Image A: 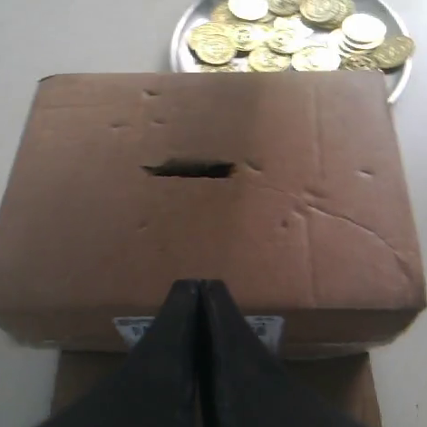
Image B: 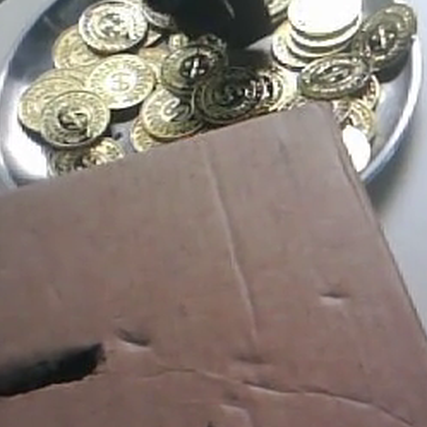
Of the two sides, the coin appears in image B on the left.
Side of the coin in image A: right.
